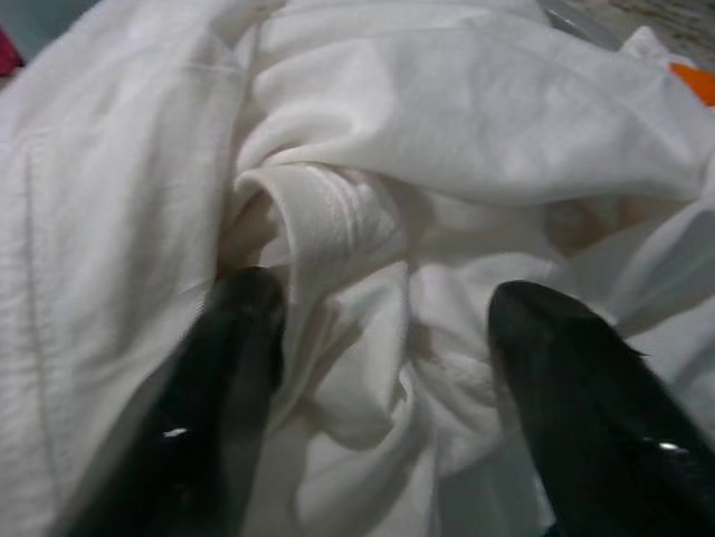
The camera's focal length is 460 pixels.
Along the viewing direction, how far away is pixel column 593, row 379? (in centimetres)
6.7 centimetres
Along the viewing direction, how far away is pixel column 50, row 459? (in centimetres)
7.4 centimetres
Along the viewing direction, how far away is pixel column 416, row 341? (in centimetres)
10.6 centimetres
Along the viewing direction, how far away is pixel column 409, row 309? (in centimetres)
10.5 centimetres
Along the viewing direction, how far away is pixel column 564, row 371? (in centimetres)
7.2 centimetres
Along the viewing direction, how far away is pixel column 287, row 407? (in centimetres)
9.6 centimetres
